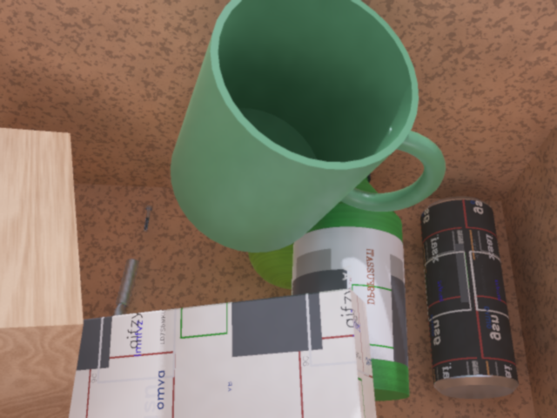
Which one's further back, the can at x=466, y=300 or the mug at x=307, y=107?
The farther one is the can.

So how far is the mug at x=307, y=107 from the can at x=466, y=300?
I get 16.9cm.

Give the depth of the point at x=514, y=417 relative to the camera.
Its depth is about 40.1cm.

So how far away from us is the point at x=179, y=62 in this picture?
Its depth is about 35.2cm.

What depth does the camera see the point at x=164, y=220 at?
About 47.0cm.

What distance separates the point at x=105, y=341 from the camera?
It's roughly 30.7cm from the lens.

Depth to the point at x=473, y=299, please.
Maybe 38.6cm.

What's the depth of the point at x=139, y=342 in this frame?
That's 30.0cm.

